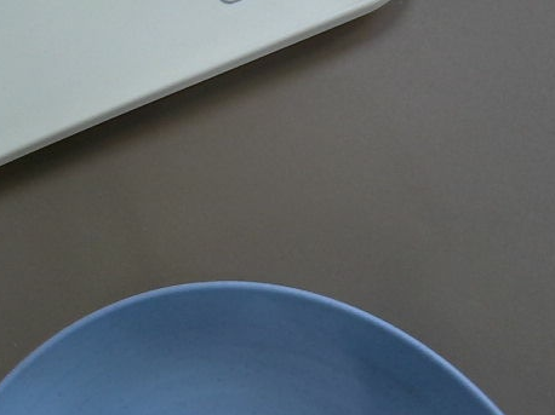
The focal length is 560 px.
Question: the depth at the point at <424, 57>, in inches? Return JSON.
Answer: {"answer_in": 9.4}

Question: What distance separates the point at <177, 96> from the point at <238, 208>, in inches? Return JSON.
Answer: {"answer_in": 2.4}

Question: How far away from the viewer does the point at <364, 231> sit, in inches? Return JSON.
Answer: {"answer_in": 8.7}

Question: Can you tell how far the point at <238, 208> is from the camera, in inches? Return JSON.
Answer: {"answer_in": 9.1}

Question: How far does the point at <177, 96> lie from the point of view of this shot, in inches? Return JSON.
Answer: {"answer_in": 9.8}

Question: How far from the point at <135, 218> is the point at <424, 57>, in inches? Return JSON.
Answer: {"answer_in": 5.4}

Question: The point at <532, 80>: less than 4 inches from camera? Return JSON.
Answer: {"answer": false}

